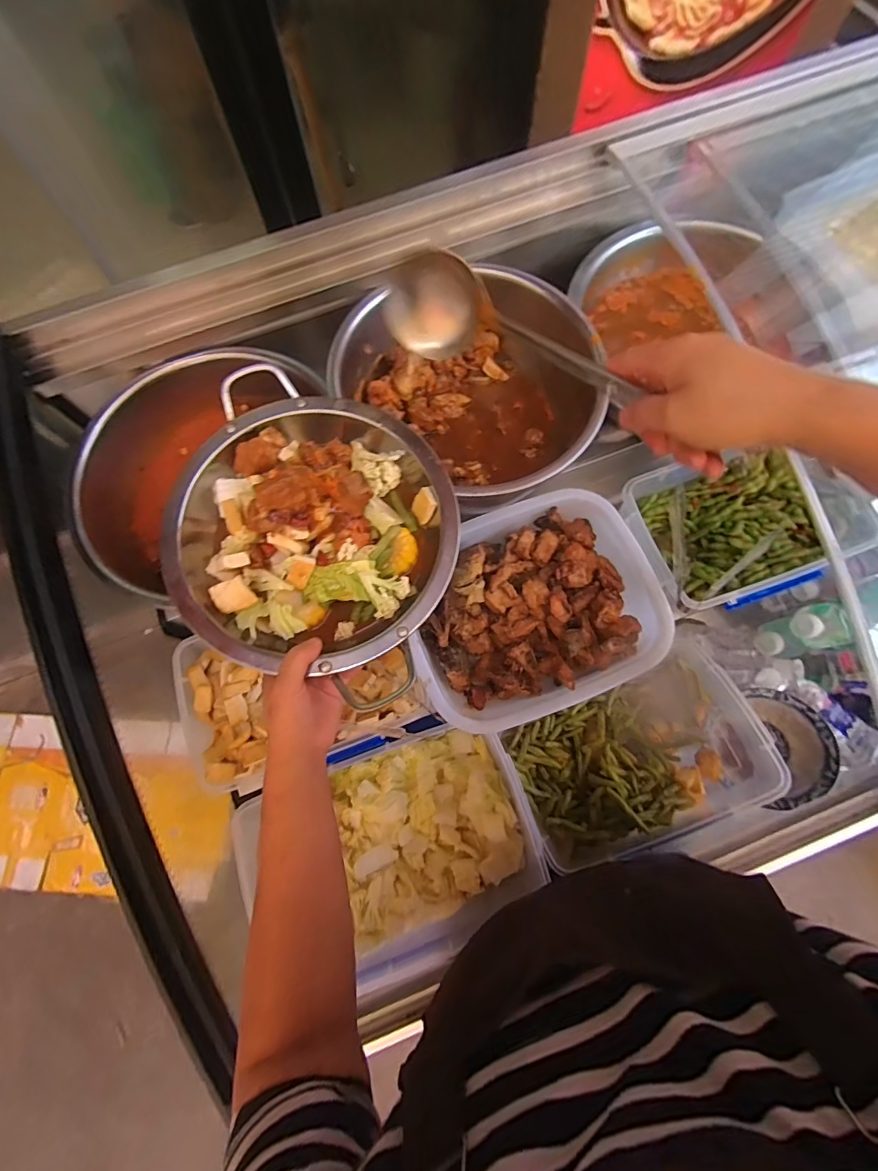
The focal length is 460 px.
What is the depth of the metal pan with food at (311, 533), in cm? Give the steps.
Edges: (175, 486), (445, 593)
True size ≈ 28.1 cm
Size in pixels = √((445 - 175)² + (593 - 486)²) = 290 px
Depth = focal length × true size / size in pixels = 460 × 28.1 / 290 = 44.6 cm
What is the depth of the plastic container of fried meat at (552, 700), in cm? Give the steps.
Edges: (413, 667), (657, 577)
True size ≈ 36.5 cm
Size in pixels = √((657 - 413)² + (667 - 577)²) = 260 px
Depth = focal length × true size / size in pixels = 460 × 36.5 / 260 = 64.6 cm
